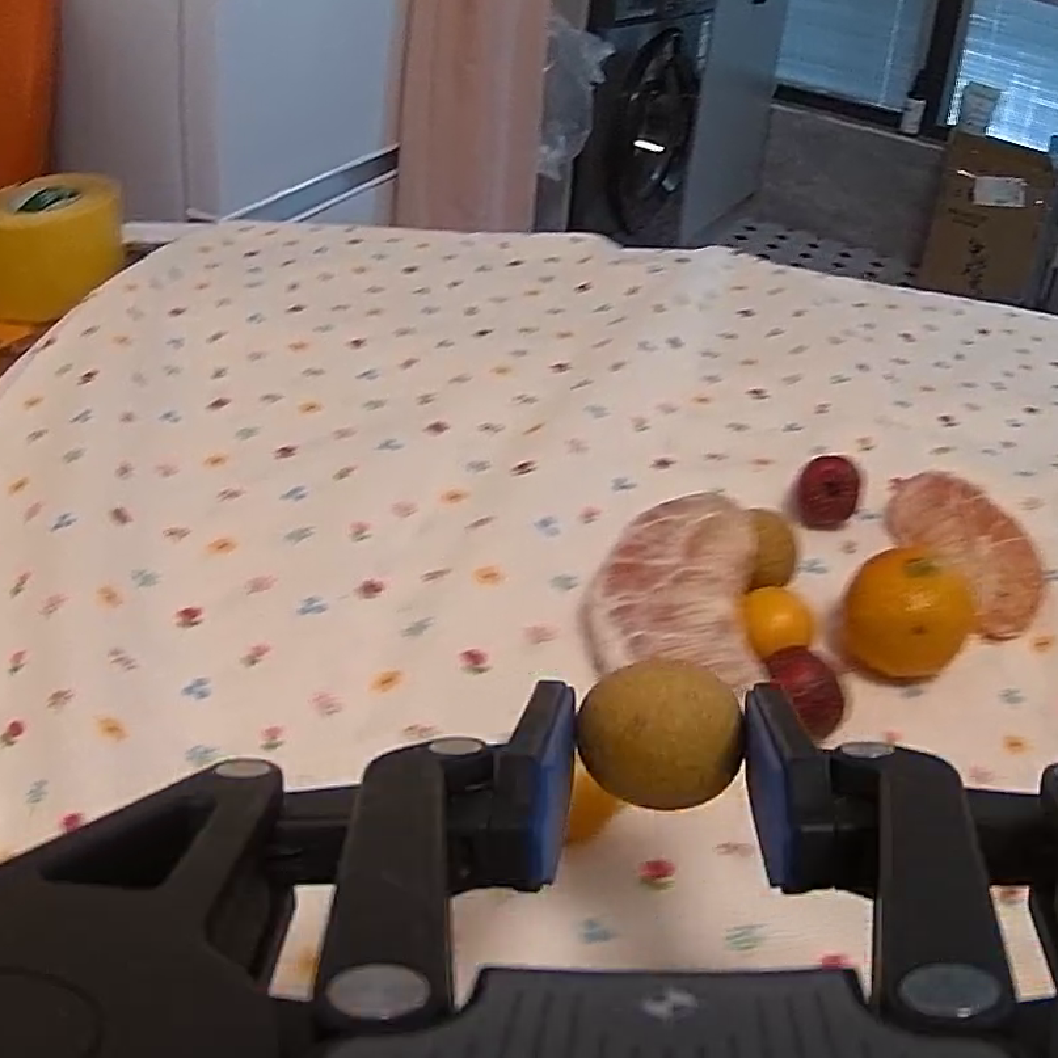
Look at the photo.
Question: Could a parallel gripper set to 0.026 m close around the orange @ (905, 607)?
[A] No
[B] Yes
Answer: [A]

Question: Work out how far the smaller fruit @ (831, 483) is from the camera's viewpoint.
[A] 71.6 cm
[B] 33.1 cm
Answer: [B]

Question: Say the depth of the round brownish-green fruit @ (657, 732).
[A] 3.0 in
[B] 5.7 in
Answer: [B]

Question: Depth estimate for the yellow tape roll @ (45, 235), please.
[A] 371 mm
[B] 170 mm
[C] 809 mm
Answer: [A]

